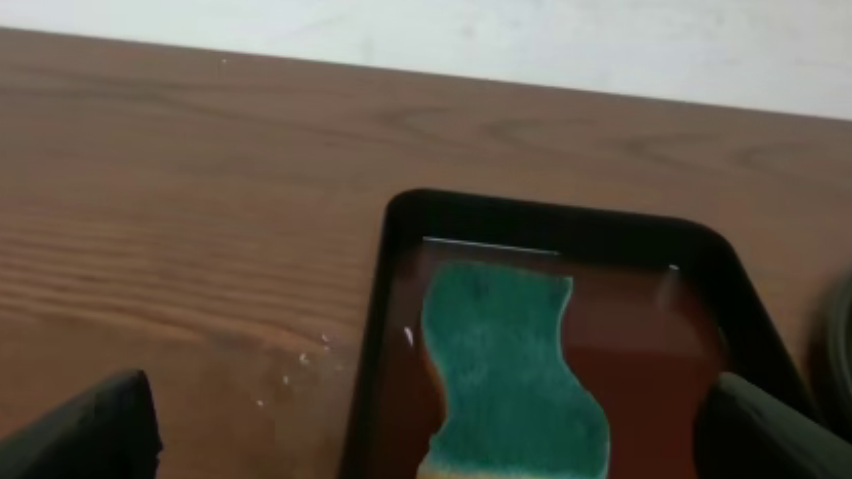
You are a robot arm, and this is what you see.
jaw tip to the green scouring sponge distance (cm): 17.5
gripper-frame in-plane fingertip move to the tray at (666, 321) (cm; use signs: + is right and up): 12.8, -15.7
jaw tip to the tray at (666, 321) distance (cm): 29.5
